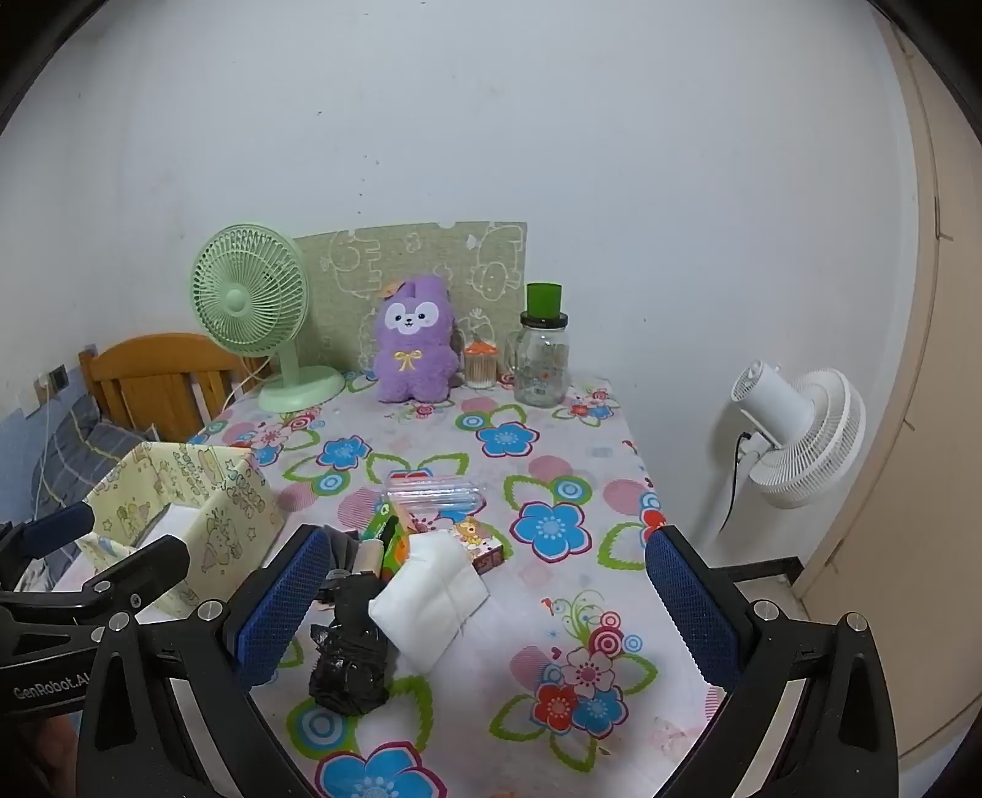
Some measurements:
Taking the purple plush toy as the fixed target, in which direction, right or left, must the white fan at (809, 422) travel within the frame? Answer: left
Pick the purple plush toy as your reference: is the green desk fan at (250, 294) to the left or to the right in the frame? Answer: left
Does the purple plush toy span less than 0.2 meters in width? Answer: Yep
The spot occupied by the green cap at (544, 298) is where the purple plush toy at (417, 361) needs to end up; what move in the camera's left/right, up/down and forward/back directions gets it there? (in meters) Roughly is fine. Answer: right 0.19, then up 0.08, then back 0.06
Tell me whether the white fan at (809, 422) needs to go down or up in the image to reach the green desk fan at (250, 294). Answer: up
